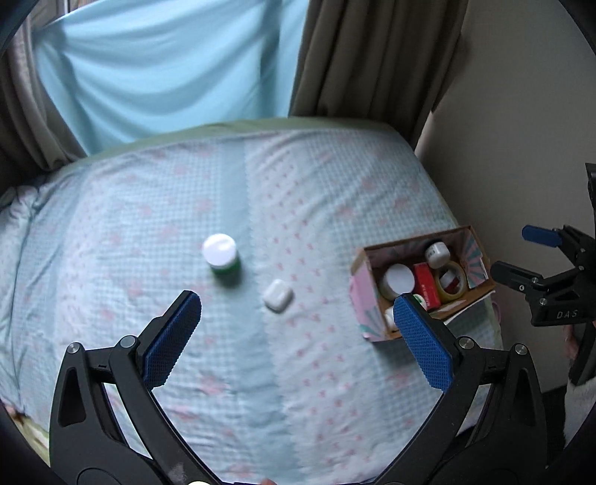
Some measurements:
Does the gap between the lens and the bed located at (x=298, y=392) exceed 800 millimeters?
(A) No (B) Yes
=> A
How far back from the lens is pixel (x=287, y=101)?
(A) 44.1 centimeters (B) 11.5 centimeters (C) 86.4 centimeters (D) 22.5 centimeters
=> C
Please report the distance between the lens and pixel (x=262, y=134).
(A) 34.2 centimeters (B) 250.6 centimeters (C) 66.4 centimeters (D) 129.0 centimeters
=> C
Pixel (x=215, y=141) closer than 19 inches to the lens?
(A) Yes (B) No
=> B
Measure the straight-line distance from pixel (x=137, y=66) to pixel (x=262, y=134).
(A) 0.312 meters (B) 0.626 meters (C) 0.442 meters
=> B
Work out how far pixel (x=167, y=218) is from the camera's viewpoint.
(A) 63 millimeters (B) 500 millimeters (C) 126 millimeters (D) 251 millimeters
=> B
